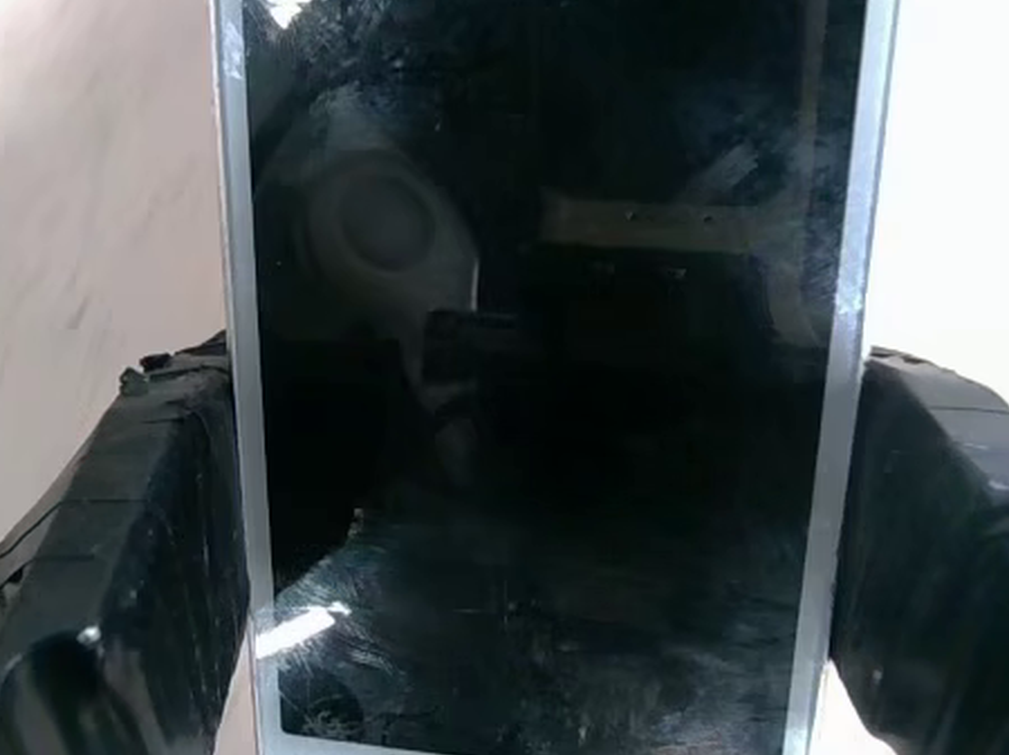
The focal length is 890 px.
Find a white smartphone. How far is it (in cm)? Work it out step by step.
Position in the image: (552, 12)
Edges: (229, 293), (862, 293)
Apparent size = 862 - 229 = 633 px
True size ≈ 5.2 cm
Distance = focal length * true size / apparent size = 890 * 5.2 / 633 = 7.3 cm
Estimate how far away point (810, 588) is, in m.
0.07
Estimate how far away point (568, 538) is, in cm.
7.7
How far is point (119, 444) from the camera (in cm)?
7.0
